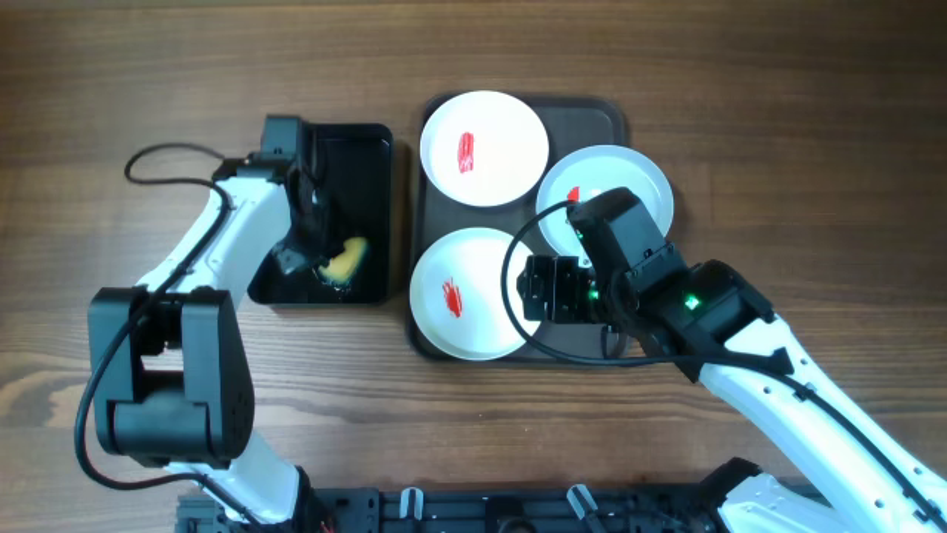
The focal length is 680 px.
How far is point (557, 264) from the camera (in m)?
0.659
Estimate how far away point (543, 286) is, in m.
0.673
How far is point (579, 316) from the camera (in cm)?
66.5
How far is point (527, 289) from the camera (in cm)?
73.5
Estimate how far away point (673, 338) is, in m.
0.504
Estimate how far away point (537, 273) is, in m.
0.670
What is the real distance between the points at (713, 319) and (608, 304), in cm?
14.1
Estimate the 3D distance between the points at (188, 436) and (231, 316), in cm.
8.7
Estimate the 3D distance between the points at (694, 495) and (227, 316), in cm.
51.4
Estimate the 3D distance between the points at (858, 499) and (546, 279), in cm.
33.0
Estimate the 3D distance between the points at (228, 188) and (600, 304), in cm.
35.2
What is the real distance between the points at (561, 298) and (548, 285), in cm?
2.4
